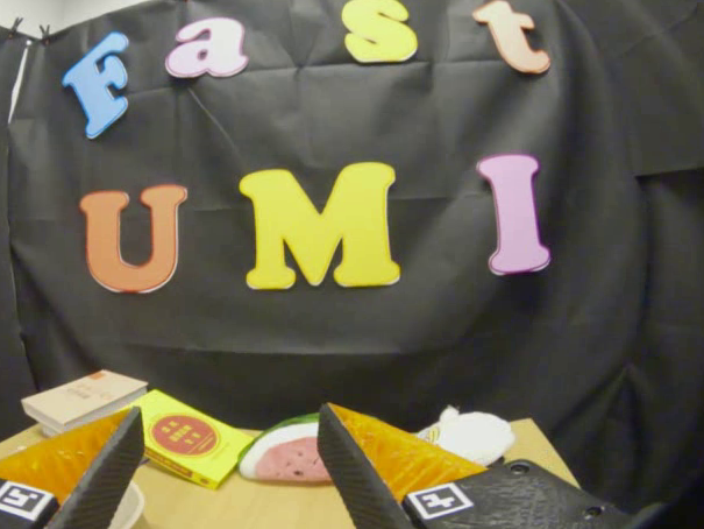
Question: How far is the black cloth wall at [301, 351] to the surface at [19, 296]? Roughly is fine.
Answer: 89 cm

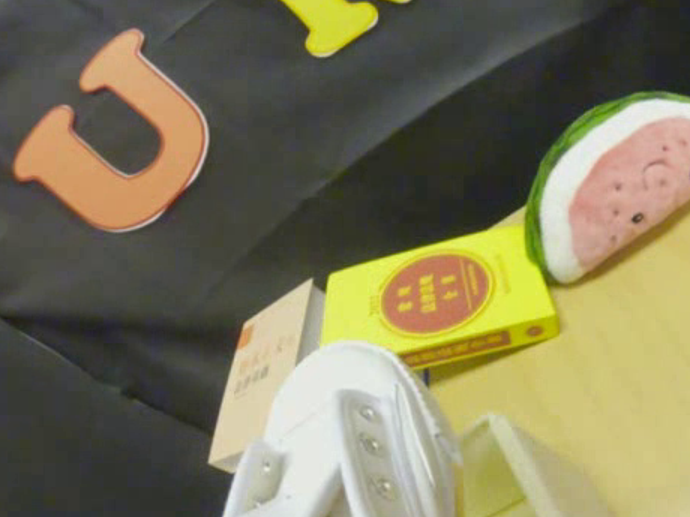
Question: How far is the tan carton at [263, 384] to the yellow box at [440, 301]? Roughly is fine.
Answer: 25 cm

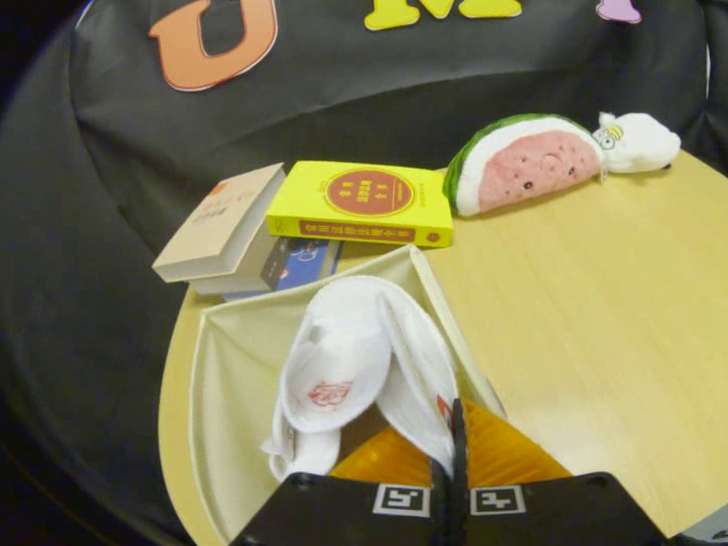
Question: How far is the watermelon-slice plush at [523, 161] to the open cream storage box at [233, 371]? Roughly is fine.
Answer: 47 cm

